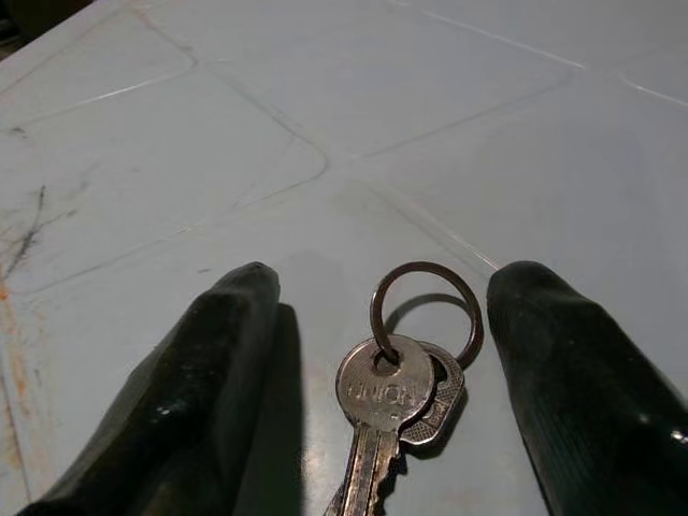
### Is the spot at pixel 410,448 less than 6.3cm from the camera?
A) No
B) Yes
A

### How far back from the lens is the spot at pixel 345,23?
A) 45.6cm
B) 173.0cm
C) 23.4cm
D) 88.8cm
C

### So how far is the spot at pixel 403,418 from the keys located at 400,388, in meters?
0.006m.

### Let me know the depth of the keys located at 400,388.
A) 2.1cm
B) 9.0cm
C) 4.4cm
B

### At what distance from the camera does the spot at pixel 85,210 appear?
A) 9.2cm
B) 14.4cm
B

